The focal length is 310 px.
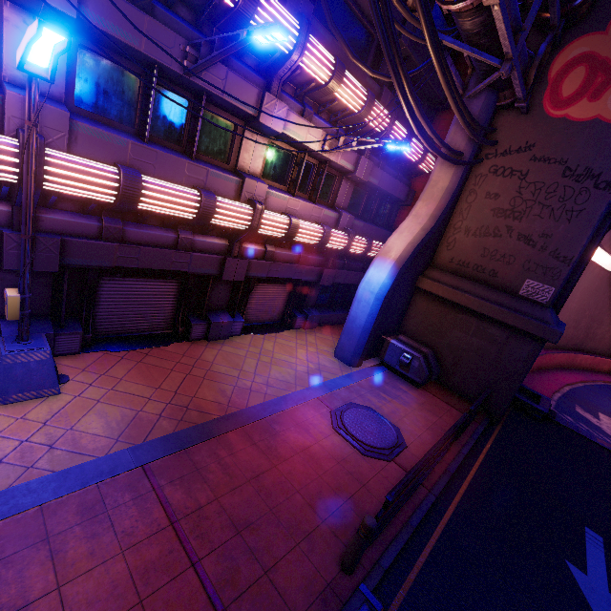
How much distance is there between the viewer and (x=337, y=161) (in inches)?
448

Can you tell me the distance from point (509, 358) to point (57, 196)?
46.8ft

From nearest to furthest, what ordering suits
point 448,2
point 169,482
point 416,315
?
point 169,482 < point 448,2 < point 416,315

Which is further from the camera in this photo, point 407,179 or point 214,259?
point 407,179

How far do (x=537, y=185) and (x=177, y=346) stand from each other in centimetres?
1378

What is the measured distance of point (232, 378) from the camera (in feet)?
29.1

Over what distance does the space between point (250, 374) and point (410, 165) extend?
12376 millimetres

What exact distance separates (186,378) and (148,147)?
5.75 m

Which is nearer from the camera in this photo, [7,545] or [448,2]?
[7,545]

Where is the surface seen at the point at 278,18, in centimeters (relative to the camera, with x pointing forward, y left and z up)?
(730, 65, 686)

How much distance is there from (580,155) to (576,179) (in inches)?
31.9

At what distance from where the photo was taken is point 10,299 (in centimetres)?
551

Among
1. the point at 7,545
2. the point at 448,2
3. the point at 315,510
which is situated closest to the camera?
the point at 7,545

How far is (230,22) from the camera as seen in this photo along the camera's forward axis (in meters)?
7.06

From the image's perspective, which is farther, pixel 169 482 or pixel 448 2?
pixel 448 2

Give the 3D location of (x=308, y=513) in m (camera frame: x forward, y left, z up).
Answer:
(5.66, -0.06, -3.85)

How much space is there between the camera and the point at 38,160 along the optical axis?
5.41m

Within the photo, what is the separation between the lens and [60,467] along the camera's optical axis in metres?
5.07

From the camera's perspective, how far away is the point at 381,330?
12922 mm

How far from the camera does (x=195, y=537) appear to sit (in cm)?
470

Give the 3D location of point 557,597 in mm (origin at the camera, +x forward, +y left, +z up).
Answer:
(5816, -4789, -5553)

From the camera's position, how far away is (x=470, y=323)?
40.3 ft

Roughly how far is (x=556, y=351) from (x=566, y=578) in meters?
19.9
